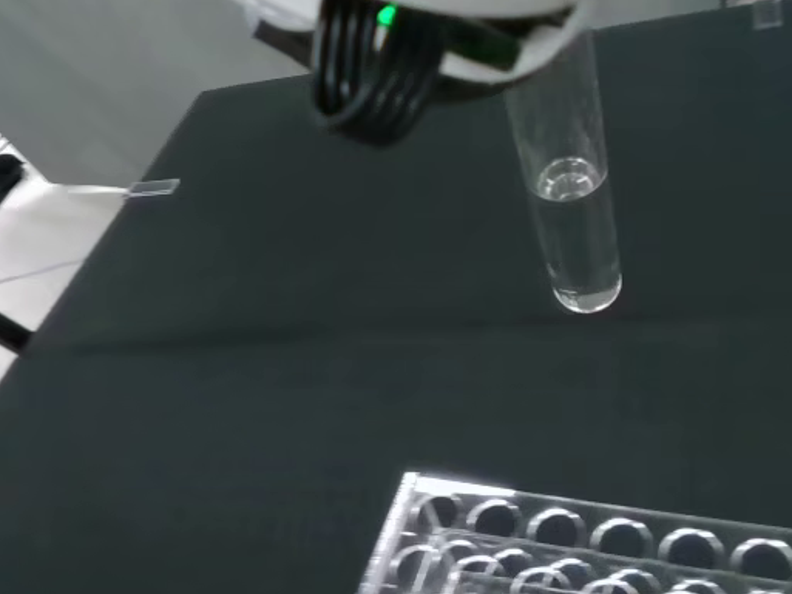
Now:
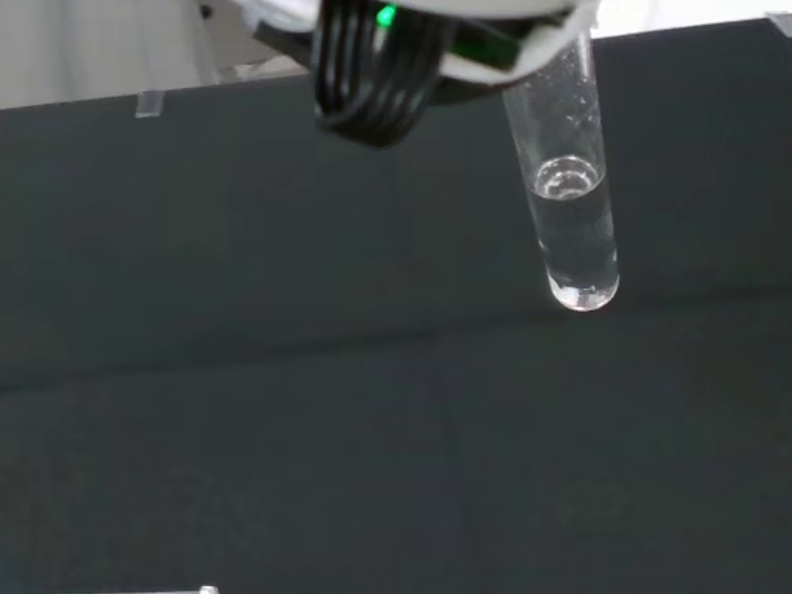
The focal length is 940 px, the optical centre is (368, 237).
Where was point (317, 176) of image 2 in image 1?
out of view
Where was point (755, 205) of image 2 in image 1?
out of view
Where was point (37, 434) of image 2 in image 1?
[753, 369]
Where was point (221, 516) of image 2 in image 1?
out of view
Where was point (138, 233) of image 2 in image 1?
out of view
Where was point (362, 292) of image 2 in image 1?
out of view
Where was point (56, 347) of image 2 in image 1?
[745, 278]
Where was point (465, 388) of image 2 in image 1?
out of view
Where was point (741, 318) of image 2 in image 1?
out of view
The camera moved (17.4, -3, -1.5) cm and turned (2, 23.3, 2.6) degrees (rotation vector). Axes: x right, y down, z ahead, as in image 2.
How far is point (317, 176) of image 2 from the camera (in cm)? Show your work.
Match in image 1: out of view, so can't triangulate
Estimated depth ~ 69.7 cm
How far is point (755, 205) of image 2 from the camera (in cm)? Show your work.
Match in image 1: out of view, so can't triangulate
Estimated depth ~ 64.2 cm
